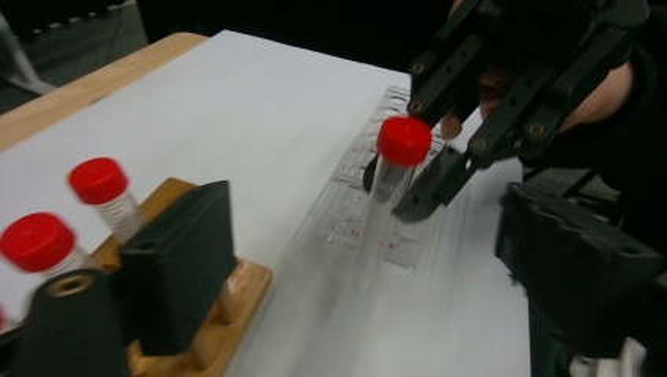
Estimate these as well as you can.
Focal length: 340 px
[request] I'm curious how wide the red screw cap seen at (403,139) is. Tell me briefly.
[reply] Roughly 2.0 cm.
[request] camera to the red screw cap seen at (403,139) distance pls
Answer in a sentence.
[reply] It's 13.0 cm away.
